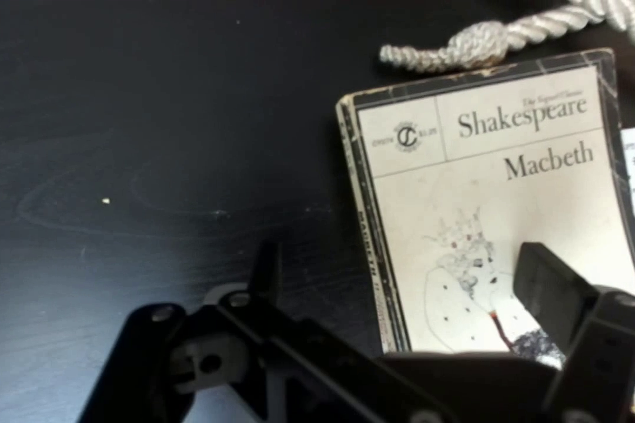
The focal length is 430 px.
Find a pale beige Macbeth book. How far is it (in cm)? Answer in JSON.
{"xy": [484, 148], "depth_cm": 16.2}
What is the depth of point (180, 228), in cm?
16.6
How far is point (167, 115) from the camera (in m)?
0.166
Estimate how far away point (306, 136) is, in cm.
17.5
